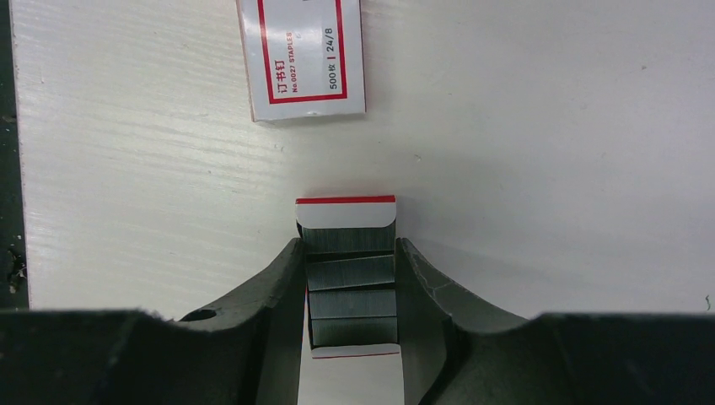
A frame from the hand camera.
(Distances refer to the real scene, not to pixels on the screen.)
[request] Could you work out the distance between the point at (x=206, y=96) and the point at (x=675, y=106)? A rough figure will do. Use a full sentence.
[reply] The Euclidean distance from the point at (x=206, y=96) to the point at (x=675, y=106) measures 18 cm.
[request] Could you work out the distance between the point at (x=379, y=362) and the point at (x=641, y=71)? A rough figure will do. Use a full sentence.
[reply] The Euclidean distance from the point at (x=379, y=362) to the point at (x=641, y=71) measures 16 cm.
[request] Could you work out the distance between the point at (x=568, y=303) and the point at (x=285, y=109)? A rough figure will do. Use a full sentence.
[reply] The Euclidean distance from the point at (x=568, y=303) to the point at (x=285, y=109) measures 15 cm.
[request] From where the camera stands, is the point at (x=379, y=362) or the point at (x=285, y=109) closer? Use a full sentence.
[reply] Of the point at (x=379, y=362) and the point at (x=285, y=109), the lower depth value goes to the point at (x=285, y=109).
[request] Give the depth of the point at (x=568, y=303) relative to the camera. A rough figure will do. Use a full sentence.
[reply] The estimated depth of the point at (x=568, y=303) from the camera is 17 cm.
